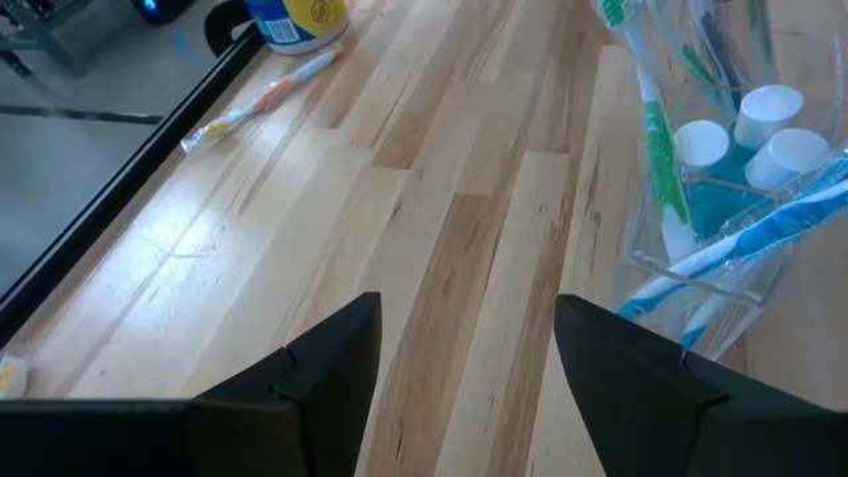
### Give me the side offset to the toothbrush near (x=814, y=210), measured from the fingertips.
Roughly 13.3 centimeters to the right.

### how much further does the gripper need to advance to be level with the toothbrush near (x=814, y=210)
The toothbrush near (x=814, y=210) is 5.6 centimeters ahead.

